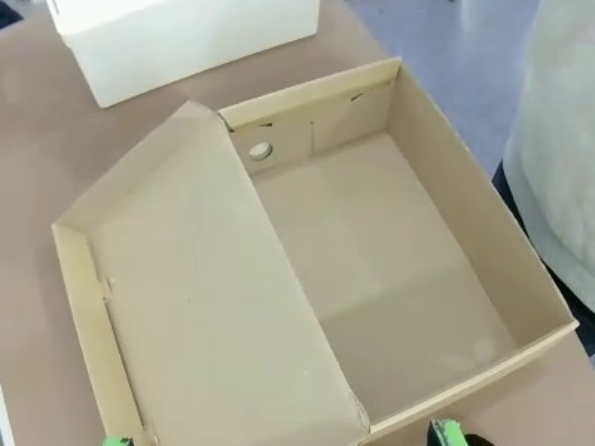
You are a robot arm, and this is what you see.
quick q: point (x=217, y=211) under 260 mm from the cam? no
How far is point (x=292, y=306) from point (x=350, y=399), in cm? 8.6 cm
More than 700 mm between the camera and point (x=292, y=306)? no
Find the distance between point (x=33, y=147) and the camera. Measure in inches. 25.7 in
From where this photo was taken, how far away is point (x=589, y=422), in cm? 45.3 cm
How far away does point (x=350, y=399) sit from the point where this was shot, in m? 0.371 m
